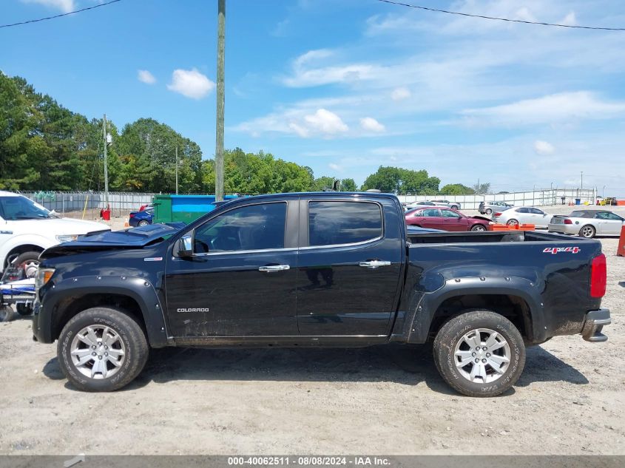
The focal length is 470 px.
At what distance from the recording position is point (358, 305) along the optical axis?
4395mm

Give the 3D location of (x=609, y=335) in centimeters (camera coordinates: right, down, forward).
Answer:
(403, 138, 639)

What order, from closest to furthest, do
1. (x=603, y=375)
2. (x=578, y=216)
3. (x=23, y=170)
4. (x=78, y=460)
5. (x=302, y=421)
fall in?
(x=78, y=460) → (x=302, y=421) → (x=603, y=375) → (x=578, y=216) → (x=23, y=170)

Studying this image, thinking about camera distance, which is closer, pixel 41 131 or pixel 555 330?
pixel 555 330

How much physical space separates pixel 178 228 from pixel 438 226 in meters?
18.8

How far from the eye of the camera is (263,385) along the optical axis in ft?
15.3

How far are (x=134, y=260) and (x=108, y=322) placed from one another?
2.06 feet

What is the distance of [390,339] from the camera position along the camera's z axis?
176 inches

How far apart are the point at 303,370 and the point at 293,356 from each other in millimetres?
465

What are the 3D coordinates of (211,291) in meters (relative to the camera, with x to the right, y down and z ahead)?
(-0.95, 0.54, 4.41)

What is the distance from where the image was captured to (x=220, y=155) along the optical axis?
11.5 meters

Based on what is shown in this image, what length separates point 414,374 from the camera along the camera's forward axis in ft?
16.4

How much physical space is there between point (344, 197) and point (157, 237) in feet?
6.44

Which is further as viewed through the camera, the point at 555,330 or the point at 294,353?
the point at 294,353

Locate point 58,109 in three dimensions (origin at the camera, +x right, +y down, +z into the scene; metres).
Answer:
(-31.52, -15.44, 58.50)

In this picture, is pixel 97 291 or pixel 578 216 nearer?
pixel 97 291

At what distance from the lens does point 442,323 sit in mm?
4727

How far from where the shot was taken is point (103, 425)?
3.85 meters

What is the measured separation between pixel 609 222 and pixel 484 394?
69.6ft

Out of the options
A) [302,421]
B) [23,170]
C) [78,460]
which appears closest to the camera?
[78,460]

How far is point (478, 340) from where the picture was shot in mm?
4406

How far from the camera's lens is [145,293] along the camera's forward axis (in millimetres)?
4379

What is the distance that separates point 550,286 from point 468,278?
0.77m
